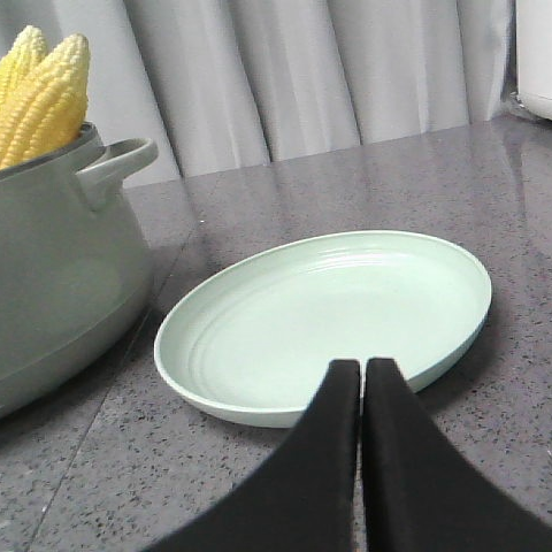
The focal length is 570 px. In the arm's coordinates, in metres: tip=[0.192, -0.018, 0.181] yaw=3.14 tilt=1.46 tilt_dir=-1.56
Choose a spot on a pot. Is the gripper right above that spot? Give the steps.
Pot: pixel (73, 261)
Spot straight below the gripper: below the picture
Error right in the picture ≈ -0.171 m
Error up in the picture ≈ 0.201 m
Picture right, in the arm's axes = (cos(yaw), sin(yaw)) = (cos(3.14), sin(3.14)) = (-1.000, 0.002)
Picture up, in the arm's axes = (-sin(yaw), cos(yaw)) = (-0.002, -1.000)
Move = error right × picture right + error up × picture up = -0.171 × (-1.000, 0.002) + 0.201 × (-0.002, -1.000) = (0.171, -0.201) m
Goal = tip + move = (0.192, -0.018) + (0.171, -0.201) = (0.363, -0.219) m
Length of the move = √(0.171² + (-0.201)²) = 0.264 m
Lined up (within 0.02 m)? 0.264 ≥ 0.02, so no
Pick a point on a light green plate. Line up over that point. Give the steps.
Light green plate: pixel (246, 345)
Spot straight below the gripper: below the picture
Error right in the picture ≈ -0.085 m
Error up in the picture ≈ 0.197 m
Picture right, in the arm's axes = (cos(yaw), sin(yaw)) = (cos(3.14), sin(3.14)) = (-1.000, 0.002)
Picture up, in the arm's axes = (-sin(yaw), cos(yaw)) = (-0.002, -1.000)
Move = error right × picture right + error up × picture up = -0.085 × (-1.000, 0.002) + 0.197 × (-0.002, -1.000) = (0.085, -0.197) m
Goal = tip + move = (0.192, -0.018) + (0.085, -0.197) = (0.277, -0.215) m
Length of the move = √(0.085² + (-0.197)²) = 0.215 m
Already lined up (within 0.02 m)? 0.215 ≥ 0.02, so no
